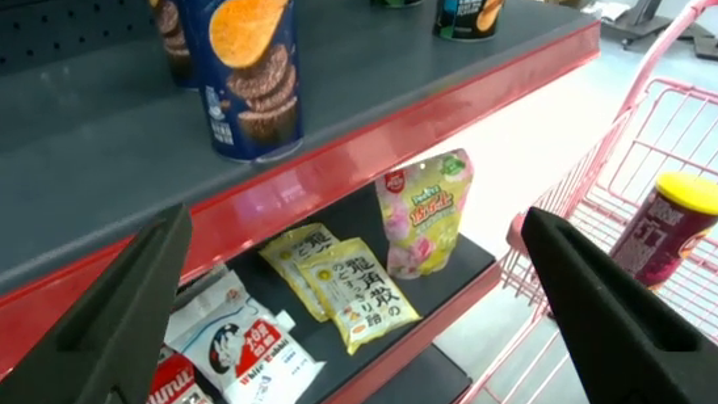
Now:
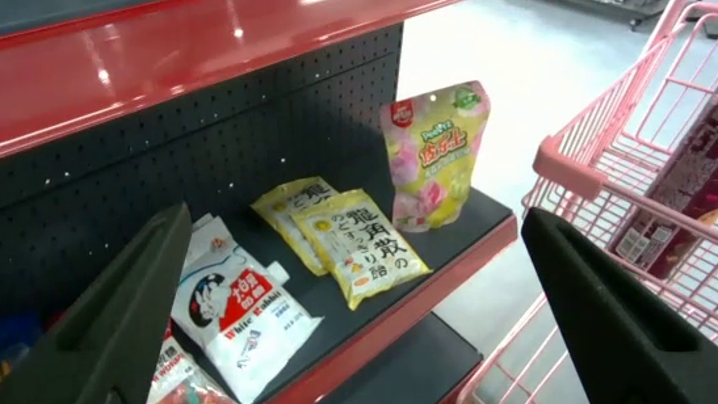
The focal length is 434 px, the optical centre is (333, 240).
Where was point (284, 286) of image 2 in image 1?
[290, 333]
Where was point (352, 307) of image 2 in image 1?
[350, 352]
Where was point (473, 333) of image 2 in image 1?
[464, 359]
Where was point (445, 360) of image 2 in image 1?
[437, 386]
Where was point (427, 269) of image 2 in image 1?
[417, 316]
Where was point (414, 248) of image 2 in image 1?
[405, 296]
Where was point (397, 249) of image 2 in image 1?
[390, 298]
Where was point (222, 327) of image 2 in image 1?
[238, 373]
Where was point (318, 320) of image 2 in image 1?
[321, 365]
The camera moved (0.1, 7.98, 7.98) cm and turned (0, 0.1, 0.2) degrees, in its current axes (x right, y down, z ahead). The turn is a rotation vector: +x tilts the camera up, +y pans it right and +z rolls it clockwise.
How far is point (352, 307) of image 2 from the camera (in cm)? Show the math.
In image 1: (350, 352)
Lens distortion: small
Without the rotation = (350, 352) rotated by (0, -0.1, -0.2) degrees = (350, 352)
Shift in y = 352 - 307 = 45 px
Pixels from centre = 352 - 240 = 112 px
Depth = (focal length * move down - pixels from centre * move ahead) / shift = (434 * 7.98 - 112 * 7.98) / 45 = (3463.32 - 893.76) / 45 = 2569.56 / 45 = 57.1 cm
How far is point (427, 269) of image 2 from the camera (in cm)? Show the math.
In image 1: (417, 316)
Lens distortion: small
Without the rotation = (417, 316) rotated by (0, -0.1, -0.2) degrees = (416, 316)
Shift in y = 316 - 269 = 47 px
Pixels from centre = 316 - 240 = 76 px
Depth = (focal length * move down - pixels from centre * move ahead) / shift = (434 * 7.98 - 76 * 7.98) / 47 = (3463.32 - 606.48) / 47 = 2856.84 / 47 = 60.8 cm
